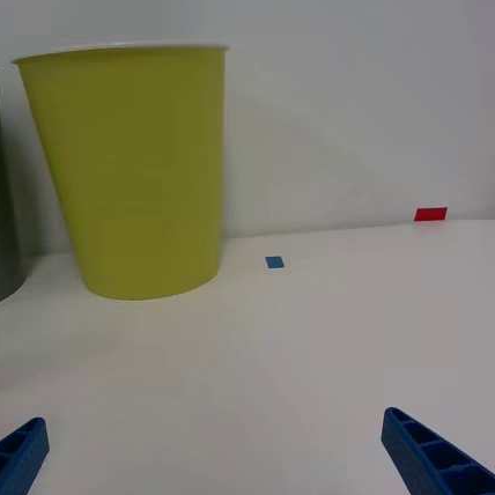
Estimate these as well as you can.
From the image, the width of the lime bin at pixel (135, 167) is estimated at 6.5 inches.
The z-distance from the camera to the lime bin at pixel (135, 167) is 15.8 inches.
